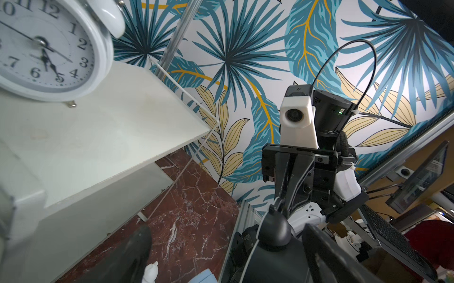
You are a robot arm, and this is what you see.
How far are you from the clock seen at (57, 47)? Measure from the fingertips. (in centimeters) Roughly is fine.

19 centimeters

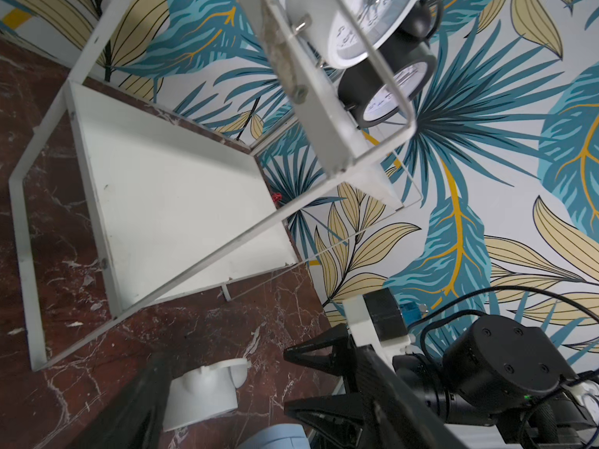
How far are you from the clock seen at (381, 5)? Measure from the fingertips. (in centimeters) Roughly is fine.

22 centimeters

